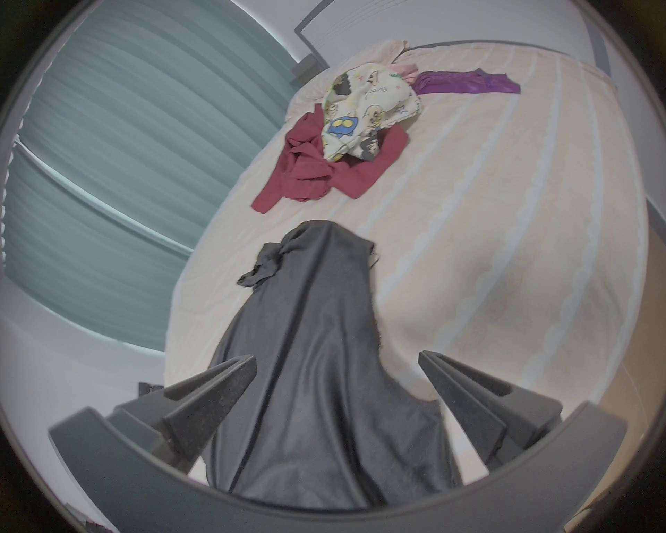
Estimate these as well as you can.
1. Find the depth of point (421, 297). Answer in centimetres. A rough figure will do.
16 centimetres
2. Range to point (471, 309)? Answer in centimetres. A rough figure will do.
13 centimetres
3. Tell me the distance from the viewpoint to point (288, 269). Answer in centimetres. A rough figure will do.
28 centimetres
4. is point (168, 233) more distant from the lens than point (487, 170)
Yes
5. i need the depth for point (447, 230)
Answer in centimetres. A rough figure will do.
17 centimetres
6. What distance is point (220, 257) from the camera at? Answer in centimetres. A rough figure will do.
57 centimetres
